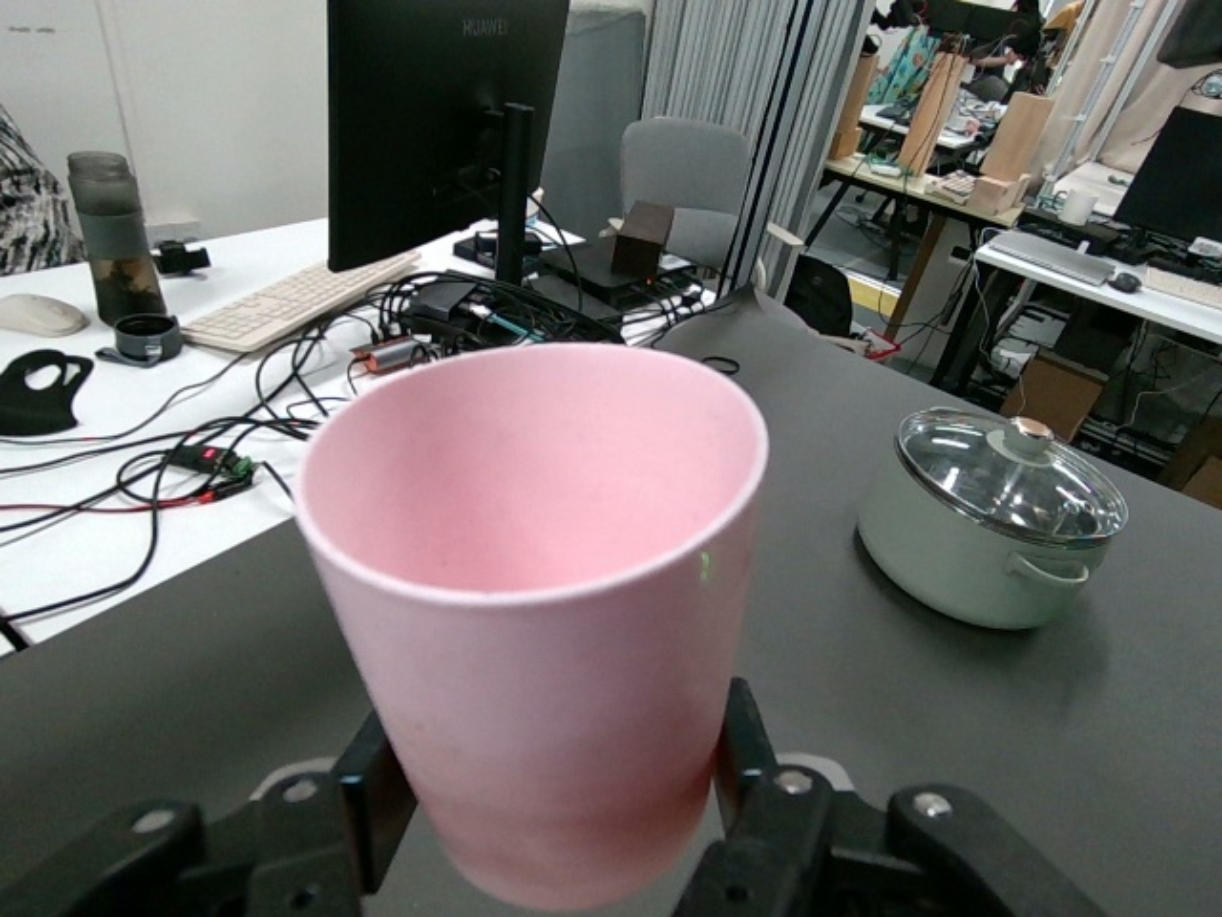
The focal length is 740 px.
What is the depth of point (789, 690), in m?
0.67
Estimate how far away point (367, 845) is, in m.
0.12
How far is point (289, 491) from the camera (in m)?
0.76
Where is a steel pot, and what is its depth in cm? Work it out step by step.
Pixel: (986, 516)
Edges: (930, 605), (1043, 425)
Apparent span = sqrt((1043 - 930)**2 + (605 - 425)**2) = 213 px
Real span ~ 21.5 cm
Depth = focal length * real span / apparent span = 740 * 21.5 / 213 = 74.7 cm
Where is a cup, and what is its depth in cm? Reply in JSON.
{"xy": [527, 516], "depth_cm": 15.8}
